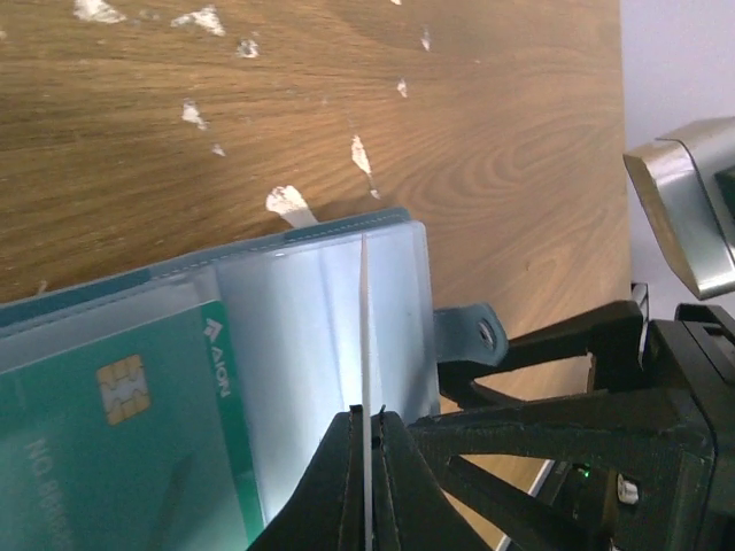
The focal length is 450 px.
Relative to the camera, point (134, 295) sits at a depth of eight centimetres.
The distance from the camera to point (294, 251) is eleven centimetres.
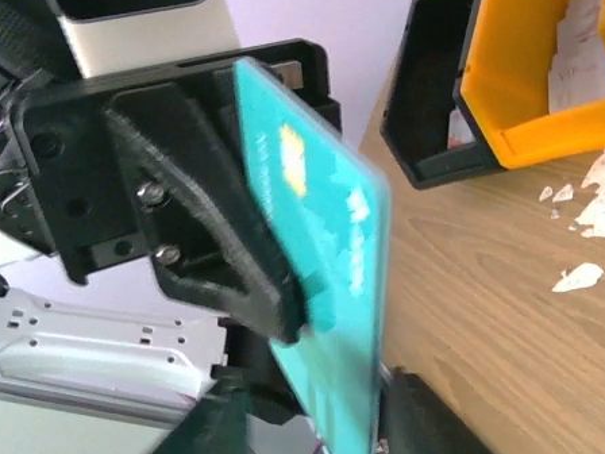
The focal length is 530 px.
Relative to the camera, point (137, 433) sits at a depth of eighty-six centimetres.
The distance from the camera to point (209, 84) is fifteen centimetres.
